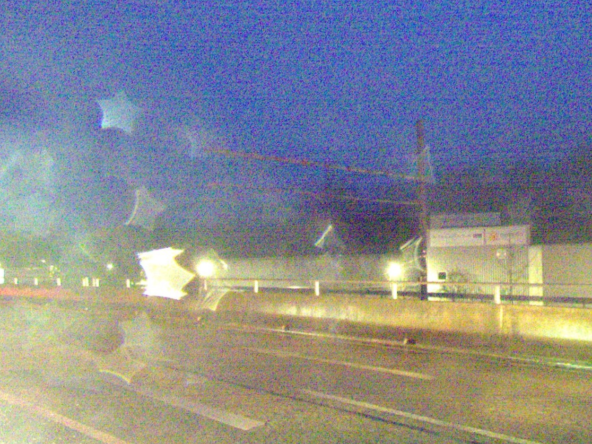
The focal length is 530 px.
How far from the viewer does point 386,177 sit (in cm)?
2763

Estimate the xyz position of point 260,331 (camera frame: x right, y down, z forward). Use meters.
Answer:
(-0.83, 2.52, 12.56)

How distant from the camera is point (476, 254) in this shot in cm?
4832

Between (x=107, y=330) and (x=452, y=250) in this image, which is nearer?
(x=107, y=330)

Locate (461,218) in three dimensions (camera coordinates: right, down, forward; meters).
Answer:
(23.27, -0.62, 72.20)

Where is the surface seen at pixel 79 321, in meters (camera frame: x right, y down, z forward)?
(-6.46, 2.93, 16.74)

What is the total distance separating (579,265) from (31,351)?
1580 inches

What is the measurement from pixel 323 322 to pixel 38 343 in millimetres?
5872

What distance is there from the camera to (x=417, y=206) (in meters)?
29.3

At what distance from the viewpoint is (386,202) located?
27099 mm

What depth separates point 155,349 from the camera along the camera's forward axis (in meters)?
10.00

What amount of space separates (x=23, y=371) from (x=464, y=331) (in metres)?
6.84

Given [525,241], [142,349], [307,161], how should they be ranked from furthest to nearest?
[525,241]
[307,161]
[142,349]

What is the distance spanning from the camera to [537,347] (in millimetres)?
7610

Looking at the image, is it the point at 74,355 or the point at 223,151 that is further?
the point at 223,151

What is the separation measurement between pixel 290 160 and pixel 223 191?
150 inches

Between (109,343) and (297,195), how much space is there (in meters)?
12.9

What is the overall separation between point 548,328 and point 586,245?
123 feet

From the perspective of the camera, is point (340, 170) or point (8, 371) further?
point (340, 170)

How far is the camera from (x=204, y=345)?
10.4 meters

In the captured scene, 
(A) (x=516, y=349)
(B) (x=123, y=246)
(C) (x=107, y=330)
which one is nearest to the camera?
(A) (x=516, y=349)

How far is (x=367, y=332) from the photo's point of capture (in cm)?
1019

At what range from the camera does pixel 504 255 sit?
50.7 meters
